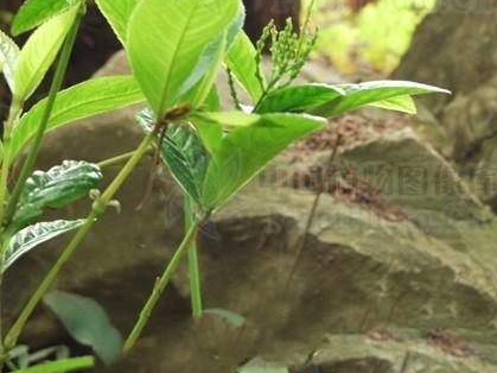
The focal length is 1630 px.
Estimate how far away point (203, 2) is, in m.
1.156
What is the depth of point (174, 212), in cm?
179.1
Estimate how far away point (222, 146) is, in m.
1.252
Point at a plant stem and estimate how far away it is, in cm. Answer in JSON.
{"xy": [75, 26], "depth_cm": 129.9}
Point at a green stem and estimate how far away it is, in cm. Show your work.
Location: (161, 286)
Endpoints: (125, 352), (198, 220)
Span in pixels = sqrt((198 - 125)**2 + (352 - 220)**2) = 151 px
True span ~ 11.9 cm
Distance from the camera = focal length * true span / span in pixels = 1630 * 11.9 / 151 = 128.5 cm
